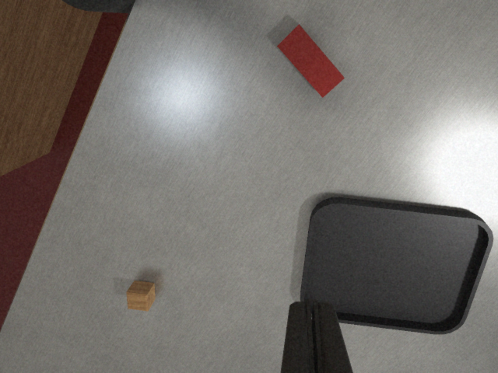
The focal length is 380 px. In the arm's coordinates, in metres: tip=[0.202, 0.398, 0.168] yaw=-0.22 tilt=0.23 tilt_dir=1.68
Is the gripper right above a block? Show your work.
Block: at (310, 61)
Spot straight below the gripper: (314, 124)
Gap right in the picture ≈ -0.006 m
Gap up in the picture ≈ 0.057 m
Picture right, in the arm's axes = (cos(yaw), sin(yaw)) = (cos(-0.22), sin(-0.22)) = (0.976, -0.218)
Picture up, in the arm's axes = (-sin(yaw), cos(yaw)) = (0.218, 0.976)
Move = gap right × picture right + gap up × picture up = -0.006 × (0.976, -0.218) + 0.057 × (0.218, 0.976) = (0.007, 0.057) m
Goal = tip + move = (0.202, 0.398) + (0.007, 0.057) = (0.209, 0.455) m
Length of the move = √(0.007² + 0.057²) = 0.057 m
Lined up (within 0.02 m)? 0.057 ≥ 0.02, so no
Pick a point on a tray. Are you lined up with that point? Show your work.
Tray: at (394, 263)
Spot straight below the gripper: (314, 124)
Gap right in the picture ≈ 0.093 m
Gap up in the picture ≈ -0.145 m
Picture right, in the arm's axes = (cos(yaw), sin(yaw)) = (cos(-0.22), sin(-0.22)) = (0.976, -0.218)
Picture up, in the arm's axes = (-sin(yaw), cos(yaw)) = (0.218, 0.976)
Move = gap right × picture right + gap up × picture up = 0.093 × (0.976, -0.218) + (-0.145) × (0.218, 0.976) = (0.059, -0.162) m
Goal = tip + move = (0.202, 0.398) + (0.059, -0.162) = (0.261, 0.236) m
Length of the move = √(0.059² + (-0.162)²) = 0.172 m
Lined up (within 0.02 m)? 0.172 ≥ 0.02, so no
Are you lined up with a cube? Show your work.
Cube: at (141, 295)
Spot straight below the gripper: (314, 124)
Gap right in the picture ≈ -0.178 m
Gap up in the picture ≈ -0.193 m
Picture right, in the arm's axes = (cos(yaw), sin(yaw)) = (cos(-0.22), sin(-0.22)) = (0.976, -0.218)
Picture up, in the arm's axes = (-sin(yaw), cos(yaw)) = (0.218, 0.976)
Move = gap right × picture right + gap up × picture up = -0.178 × (0.976, -0.218) + (-0.193) × (0.218, 0.976) = (-0.216, -0.150) m
Goal = tip + move = (0.202, 0.398) + (-0.216, -0.150) = (-0.014, 0.248) m
Length of the move = √((-0.216)² + (-0.150)²) = 0.263 m
Lined up (within 0.02 m)? 0.263 ≥ 0.02, so no
